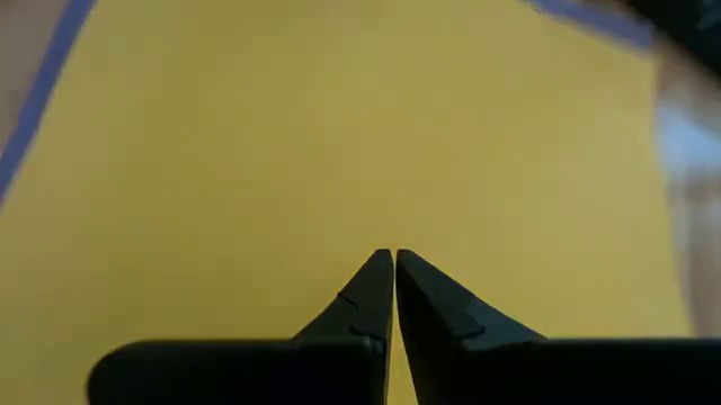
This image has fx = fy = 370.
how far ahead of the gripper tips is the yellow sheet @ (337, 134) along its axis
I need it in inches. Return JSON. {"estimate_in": 2.5}
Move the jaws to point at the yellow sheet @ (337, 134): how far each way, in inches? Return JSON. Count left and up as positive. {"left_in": 0.8, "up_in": 1.2}
